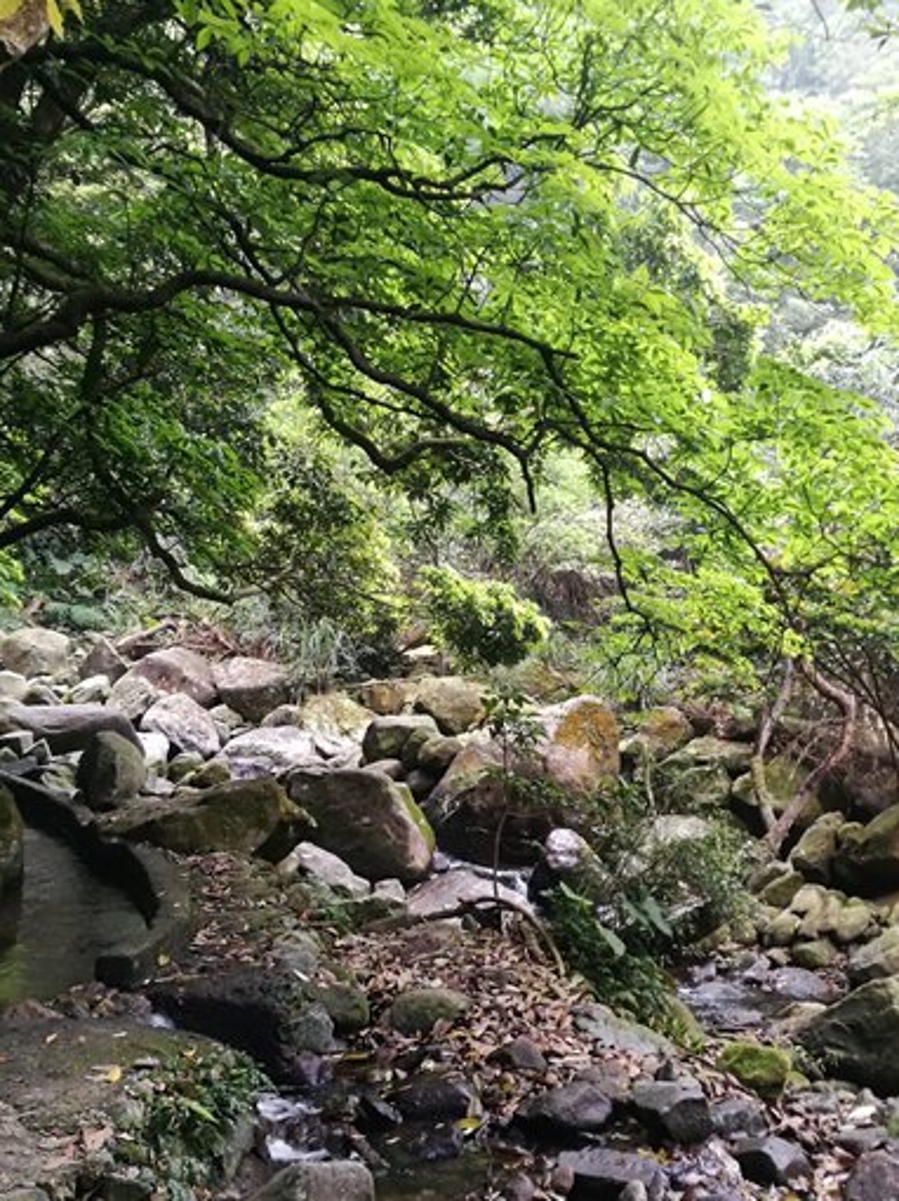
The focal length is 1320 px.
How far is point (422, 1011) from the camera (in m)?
4.88
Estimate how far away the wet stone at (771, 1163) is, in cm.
400.0
